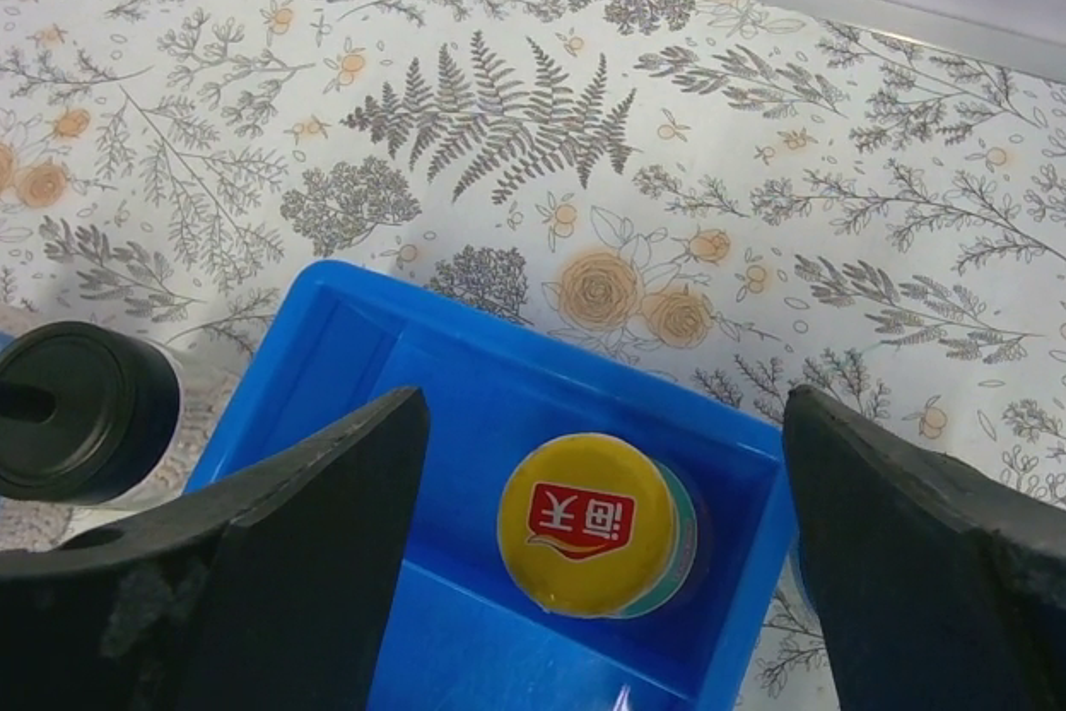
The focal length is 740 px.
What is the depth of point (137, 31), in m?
0.431
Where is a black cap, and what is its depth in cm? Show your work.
Location: (72, 407)
Opposite edges: (29, 333), (92, 503)
Apparent span = √((92 − 29)² + (503 − 333)²) = 181 px
True span ≈ 6.3 cm
Distance = focal length × true span / apparent span = 740 × 6.3 / 181 = 25.8 cm
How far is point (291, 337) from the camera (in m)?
0.272
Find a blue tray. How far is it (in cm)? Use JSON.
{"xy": [369, 335], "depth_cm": 32.4}
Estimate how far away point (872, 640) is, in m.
0.100
